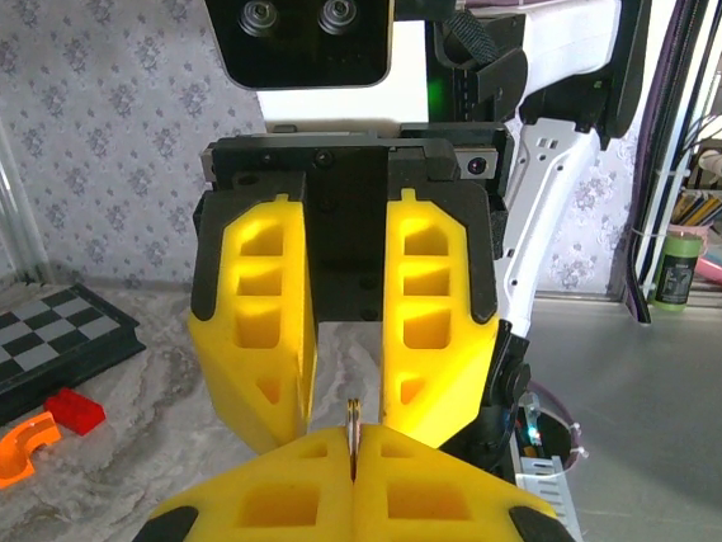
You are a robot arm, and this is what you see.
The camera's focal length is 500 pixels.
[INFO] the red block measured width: 0.036 metres.
